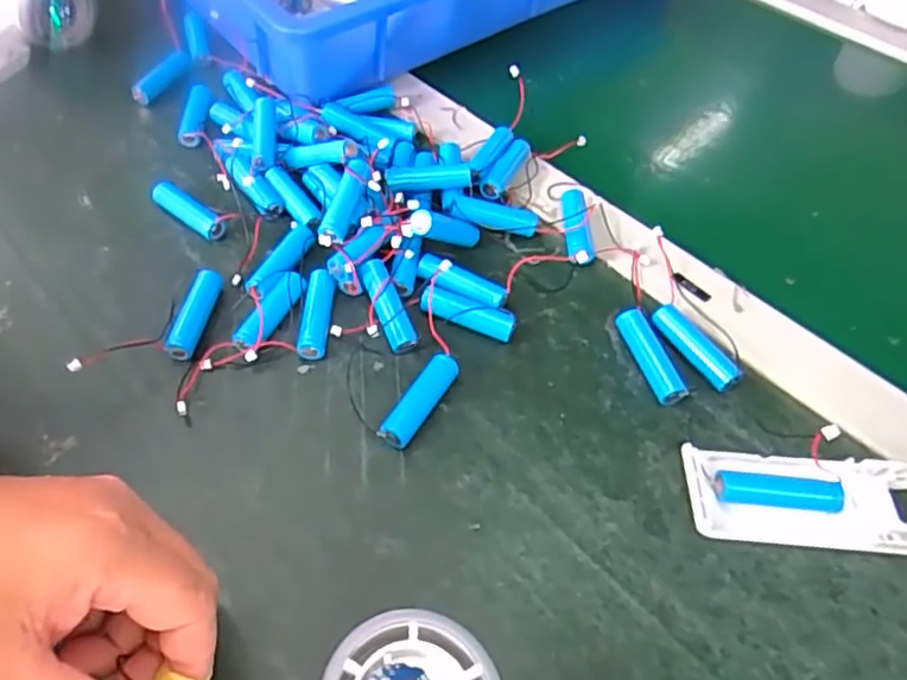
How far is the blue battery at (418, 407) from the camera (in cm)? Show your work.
Endpoints: (451, 356), (388, 443)
True size ≈ 5.2 cm
Size in the image = √((451 − 388)² + (443 − 356)²) = 107 px
Focal length ≈ 710 px
Depth = focal length × true size ÷ size in the image = 710 × 5.2 ÷ 107 = 34.5 cm
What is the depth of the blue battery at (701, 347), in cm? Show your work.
Endpoints: (656, 309), (734, 384)
True size ≈ 5.5 cm
Size in the image = √((734 − 656)² + (384 − 309)²) = 108 px
Depth = focal length × true size ÷ size in the image = 710 × 5.5 ÷ 108 = 36.2 cm
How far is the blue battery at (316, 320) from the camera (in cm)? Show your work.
Endpoints: (324, 267), (308, 362)
True size ≈ 5.0 cm
Size in the image = √((324 − 308)² + (362 − 267)²) = 96 px
Depth = focal length × true size ÷ size in the image = 710 × 5.0 ÷ 96 = 37.0 cm
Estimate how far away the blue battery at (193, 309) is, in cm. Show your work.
Endpoints: (213, 270), (173, 358)
True size ≈ 5.0 cm
Size in the image = √((213 − 173)² + (358 − 270)²) = 97 px
Depth = focal length × true size ÷ size in the image = 710 × 5.0 ÷ 97 = 36.6 cm
